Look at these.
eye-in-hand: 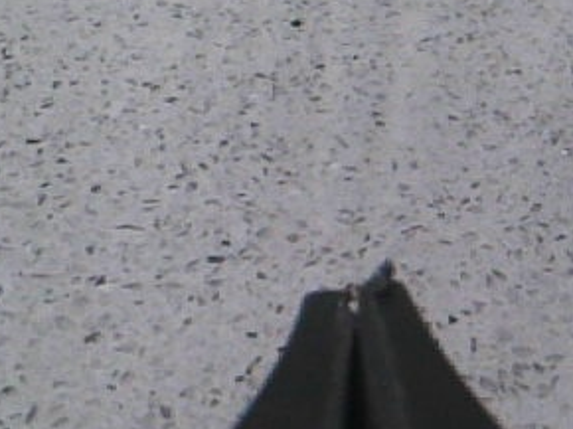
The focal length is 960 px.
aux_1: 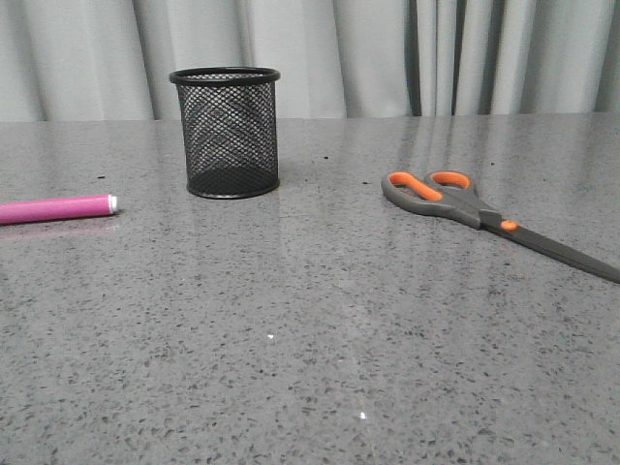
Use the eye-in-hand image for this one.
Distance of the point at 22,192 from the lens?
0.19 meters.
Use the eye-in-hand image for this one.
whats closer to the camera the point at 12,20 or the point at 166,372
The point at 166,372.
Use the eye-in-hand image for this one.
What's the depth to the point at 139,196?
0.19 meters.
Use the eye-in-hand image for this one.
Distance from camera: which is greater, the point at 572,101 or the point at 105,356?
The point at 572,101.
